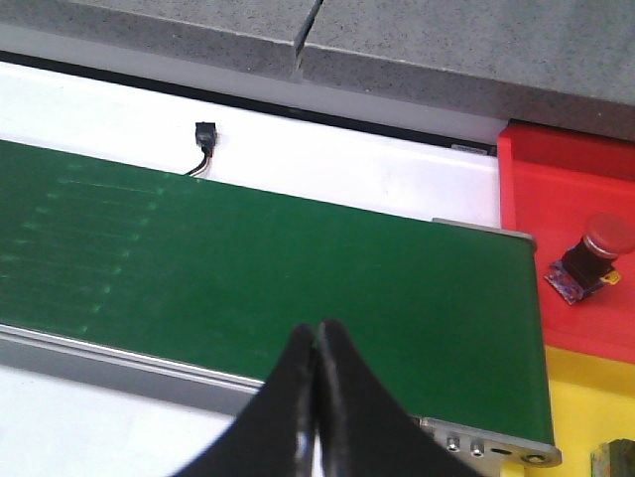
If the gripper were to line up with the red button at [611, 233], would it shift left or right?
right

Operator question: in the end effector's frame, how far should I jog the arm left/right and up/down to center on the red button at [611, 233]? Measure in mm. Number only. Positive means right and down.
216, 62

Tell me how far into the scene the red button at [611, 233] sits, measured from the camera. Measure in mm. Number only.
367

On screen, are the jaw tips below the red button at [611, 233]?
yes

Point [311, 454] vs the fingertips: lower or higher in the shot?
lower

